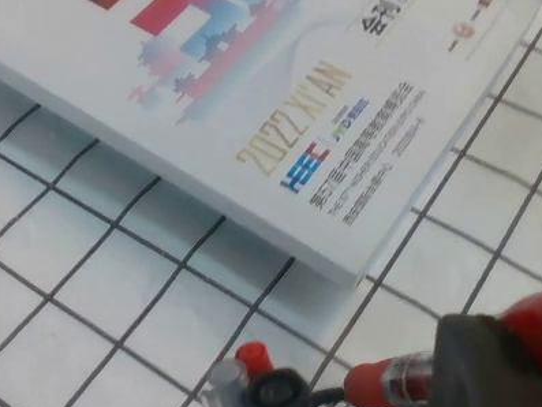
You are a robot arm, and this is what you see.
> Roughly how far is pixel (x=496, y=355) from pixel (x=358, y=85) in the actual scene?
32.4 centimeters
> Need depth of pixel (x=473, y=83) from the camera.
42.5 centimeters
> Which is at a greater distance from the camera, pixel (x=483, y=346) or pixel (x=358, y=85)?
pixel (x=358, y=85)
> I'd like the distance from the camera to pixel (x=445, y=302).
38.7 centimeters
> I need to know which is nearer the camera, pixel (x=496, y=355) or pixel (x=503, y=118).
pixel (x=496, y=355)
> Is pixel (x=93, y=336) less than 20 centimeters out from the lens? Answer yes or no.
no
